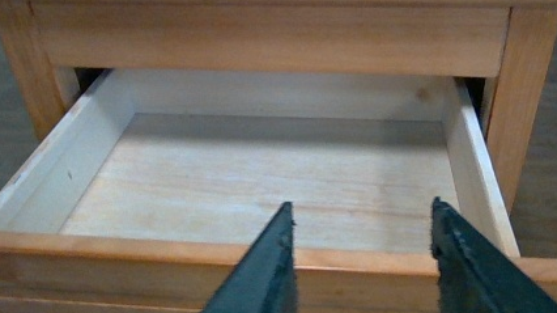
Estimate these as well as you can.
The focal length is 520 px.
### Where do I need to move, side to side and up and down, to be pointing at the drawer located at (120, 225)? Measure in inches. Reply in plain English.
Aiming the tool tip at the drawer located at (120, 225) without moving forward requires 6.6 inches to the left and 9.3 inches down.

